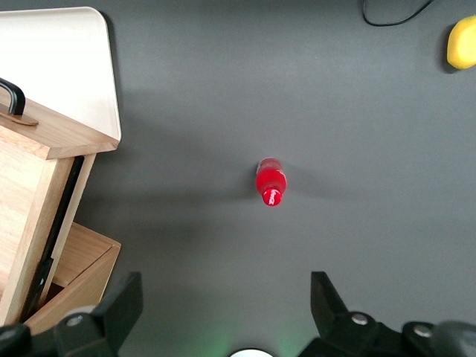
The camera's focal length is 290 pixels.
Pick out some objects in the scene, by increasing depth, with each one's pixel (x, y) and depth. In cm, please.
- wooden drawer cabinet: [47, 156], 29.4 cm
- red bottle: [271, 180], 44.5 cm
- white tray: [60, 59], 56.4 cm

